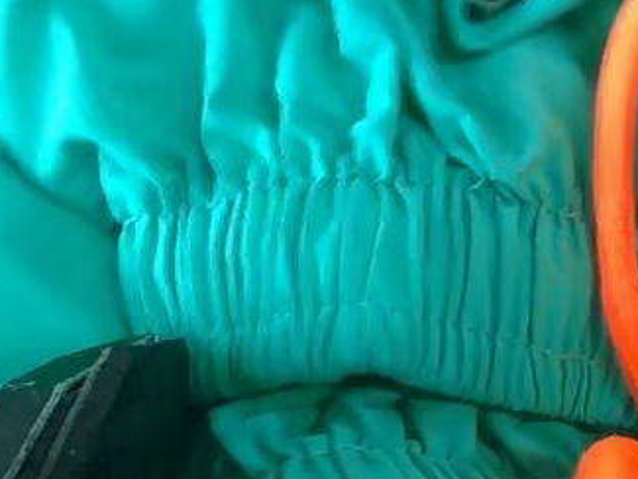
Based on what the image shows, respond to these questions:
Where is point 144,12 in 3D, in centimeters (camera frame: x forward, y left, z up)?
(9.7, 2.1, 2.7)

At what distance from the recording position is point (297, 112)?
9.4 centimetres

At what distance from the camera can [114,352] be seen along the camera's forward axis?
80 mm

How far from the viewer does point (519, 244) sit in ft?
0.288

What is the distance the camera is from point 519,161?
3.45 inches

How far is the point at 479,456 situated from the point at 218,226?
40 mm

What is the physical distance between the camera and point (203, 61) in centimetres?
9.8

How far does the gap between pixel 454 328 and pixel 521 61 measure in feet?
0.110

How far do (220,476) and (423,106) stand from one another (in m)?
0.049

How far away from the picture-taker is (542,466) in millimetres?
83

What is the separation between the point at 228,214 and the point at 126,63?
0.88 inches

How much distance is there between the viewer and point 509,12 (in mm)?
96

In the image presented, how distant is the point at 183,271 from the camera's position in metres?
0.094

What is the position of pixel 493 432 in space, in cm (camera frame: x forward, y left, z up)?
(8.6, -2.0, -2.2)

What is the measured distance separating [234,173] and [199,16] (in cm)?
2.0

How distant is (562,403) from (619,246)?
0.019 meters

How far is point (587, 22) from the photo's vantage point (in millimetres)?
96

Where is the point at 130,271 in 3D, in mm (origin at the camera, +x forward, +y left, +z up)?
(97, 23, -4)
